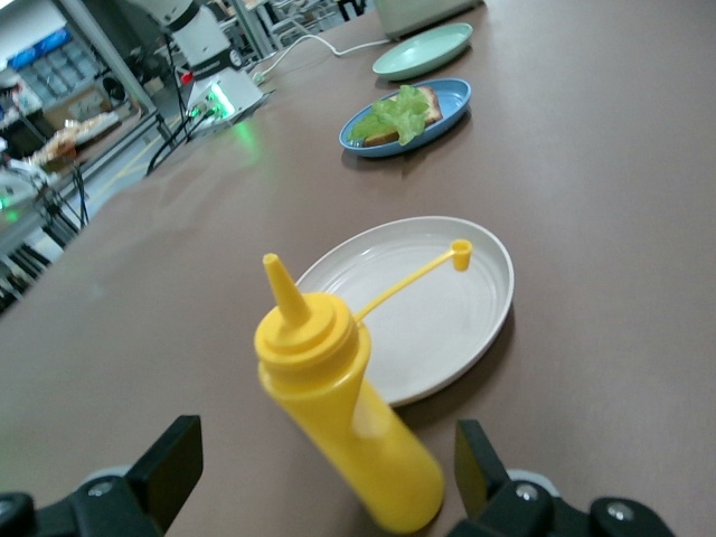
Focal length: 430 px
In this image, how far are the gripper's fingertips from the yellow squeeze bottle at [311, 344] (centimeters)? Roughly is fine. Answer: 4
